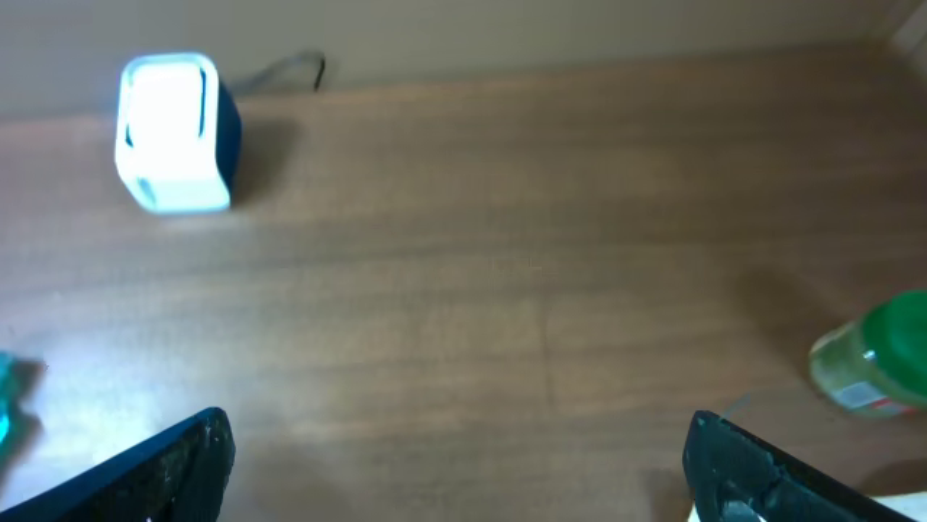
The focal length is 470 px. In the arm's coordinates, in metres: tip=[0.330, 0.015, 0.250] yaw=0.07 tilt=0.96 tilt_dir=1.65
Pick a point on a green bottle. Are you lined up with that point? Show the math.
Green bottle: at (871, 354)
Going straight down, the gripper lands at: (462, 504)
Error right in the image ~ 0.268 m
Error up in the image ~ 0.085 m
Image right, in the arm's axes = (cos(yaw), sin(yaw)) = (cos(0.07), sin(0.07)) = (0.998, 0.070)
Image up, in the arm's axes = (-sin(yaw), cos(yaw)) = (-0.070, 0.998)
Move = error right * image right + error up * image up = 0.268 * (0.998, 0.070) + 0.085 * (-0.070, 0.998) = (0.262, 0.104) m
Target = tip + move = (0.330, 0.015) + (0.262, 0.104) = (0.592, 0.119) m
Length of the move = sqrt(0.262**2 + 0.104**2) = 0.282 m
Lined up (within 0.02 m)? 0.282 >= 0.02, so no
